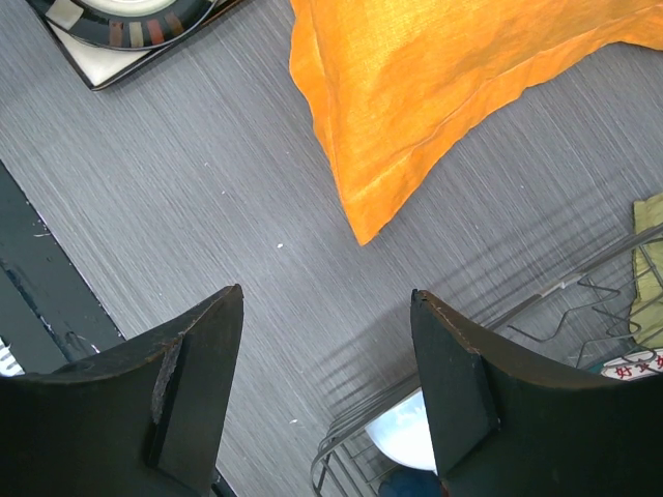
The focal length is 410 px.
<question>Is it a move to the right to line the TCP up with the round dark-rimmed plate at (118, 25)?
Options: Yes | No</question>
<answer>No</answer>
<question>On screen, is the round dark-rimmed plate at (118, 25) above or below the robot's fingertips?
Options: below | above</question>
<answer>above</answer>
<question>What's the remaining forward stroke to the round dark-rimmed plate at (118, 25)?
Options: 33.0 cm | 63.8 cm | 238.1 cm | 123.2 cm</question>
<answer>33.0 cm</answer>
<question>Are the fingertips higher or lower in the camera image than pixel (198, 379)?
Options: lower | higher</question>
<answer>higher</answer>
